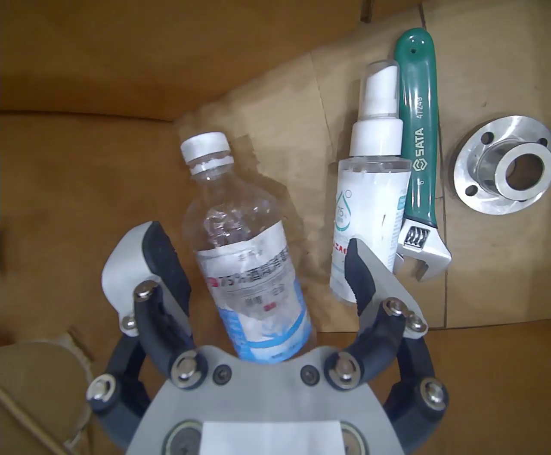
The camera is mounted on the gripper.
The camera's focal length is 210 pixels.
> camera to the point at (x=423, y=122) distance pls
Report lengths in m. Digits only.
0.108
> Which is the far one, the point at (x=475, y=143) or the point at (x=109, y=379)?
point at (x=475, y=143)
> camera to the point at (x=309, y=83) distance pls
Report lengths in m. Digits only.
0.131
